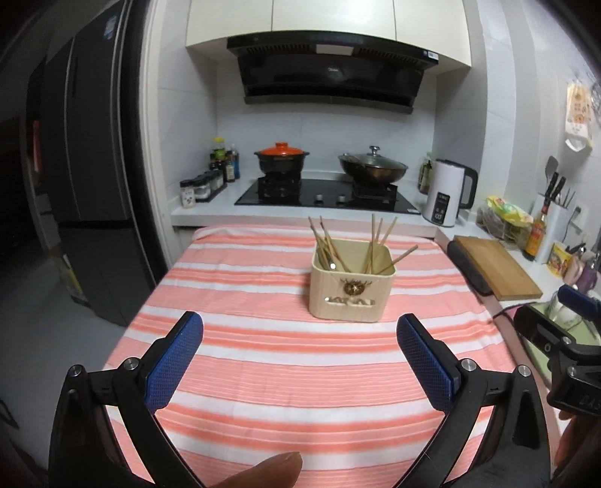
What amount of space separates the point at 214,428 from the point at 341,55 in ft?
4.240

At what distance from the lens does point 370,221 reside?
770 millimetres

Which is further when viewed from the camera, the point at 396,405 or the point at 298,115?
the point at 298,115

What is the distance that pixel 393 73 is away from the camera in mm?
798

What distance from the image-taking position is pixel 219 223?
811 mm

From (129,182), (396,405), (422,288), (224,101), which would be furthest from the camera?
(224,101)

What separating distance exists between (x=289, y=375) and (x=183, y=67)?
3.769ft

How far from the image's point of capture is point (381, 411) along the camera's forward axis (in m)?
0.284

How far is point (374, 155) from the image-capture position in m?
0.946

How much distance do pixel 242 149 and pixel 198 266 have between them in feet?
2.870

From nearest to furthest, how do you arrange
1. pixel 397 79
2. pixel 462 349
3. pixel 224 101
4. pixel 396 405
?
pixel 396 405, pixel 462 349, pixel 397 79, pixel 224 101

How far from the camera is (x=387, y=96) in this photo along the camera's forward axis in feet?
3.067

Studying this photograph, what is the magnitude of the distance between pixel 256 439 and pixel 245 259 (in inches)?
19.04

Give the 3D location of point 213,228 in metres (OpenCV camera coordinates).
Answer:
(-0.300, -0.070, 0.783)

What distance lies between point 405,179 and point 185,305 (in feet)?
4.286

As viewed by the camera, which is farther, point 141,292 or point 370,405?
point 141,292

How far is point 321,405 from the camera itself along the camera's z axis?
0.302 meters

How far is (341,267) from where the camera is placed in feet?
1.700

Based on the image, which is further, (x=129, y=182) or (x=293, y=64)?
(x=293, y=64)

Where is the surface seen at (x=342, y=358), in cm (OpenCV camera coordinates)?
(8.1, 20.0, 38.2)

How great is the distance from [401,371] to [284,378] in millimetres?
210

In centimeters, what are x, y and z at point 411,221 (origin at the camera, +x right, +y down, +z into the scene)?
(41.9, -9.9, 78.7)

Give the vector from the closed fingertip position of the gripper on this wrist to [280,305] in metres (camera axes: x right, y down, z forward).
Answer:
(-0.040, 0.091, 0.369)

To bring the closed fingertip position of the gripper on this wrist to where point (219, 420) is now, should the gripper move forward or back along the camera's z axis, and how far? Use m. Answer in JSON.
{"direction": "forward", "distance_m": 0.136}

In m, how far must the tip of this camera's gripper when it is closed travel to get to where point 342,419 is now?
0.278

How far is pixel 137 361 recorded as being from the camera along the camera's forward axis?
64 mm

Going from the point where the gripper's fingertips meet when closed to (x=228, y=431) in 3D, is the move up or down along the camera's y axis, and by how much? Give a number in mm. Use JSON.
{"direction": "down", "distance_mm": 237}
